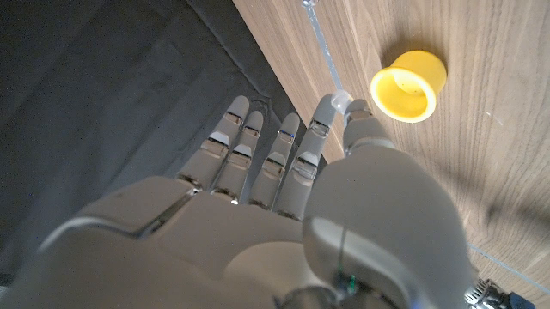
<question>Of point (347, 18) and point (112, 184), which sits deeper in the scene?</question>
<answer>Point (112, 184)</answer>
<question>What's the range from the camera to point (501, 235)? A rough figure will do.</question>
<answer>384 millimetres</answer>
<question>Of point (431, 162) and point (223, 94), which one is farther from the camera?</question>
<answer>Point (223, 94)</answer>
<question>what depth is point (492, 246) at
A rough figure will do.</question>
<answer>434 millimetres</answer>
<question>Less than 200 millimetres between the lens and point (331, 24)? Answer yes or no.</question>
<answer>No</answer>
